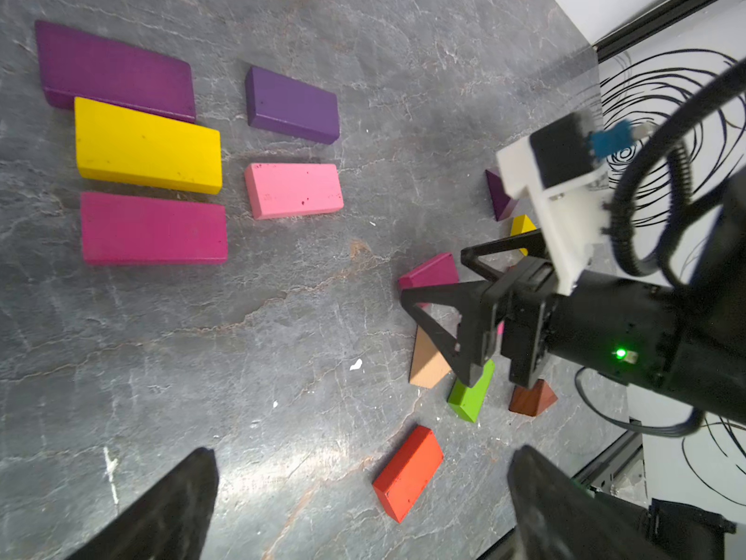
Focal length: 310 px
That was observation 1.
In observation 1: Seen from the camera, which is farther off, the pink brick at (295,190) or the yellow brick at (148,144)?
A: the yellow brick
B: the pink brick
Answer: B
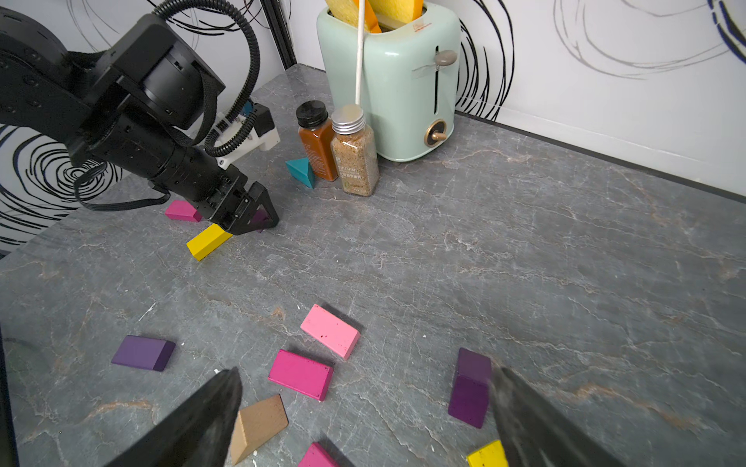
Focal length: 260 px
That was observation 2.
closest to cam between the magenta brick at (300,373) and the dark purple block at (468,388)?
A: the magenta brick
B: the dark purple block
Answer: B
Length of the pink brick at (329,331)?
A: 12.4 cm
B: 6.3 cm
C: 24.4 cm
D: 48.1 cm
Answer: B
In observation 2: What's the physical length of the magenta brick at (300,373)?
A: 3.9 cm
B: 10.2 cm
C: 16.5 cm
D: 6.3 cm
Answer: D
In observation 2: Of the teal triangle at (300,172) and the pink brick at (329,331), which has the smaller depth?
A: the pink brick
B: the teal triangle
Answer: A
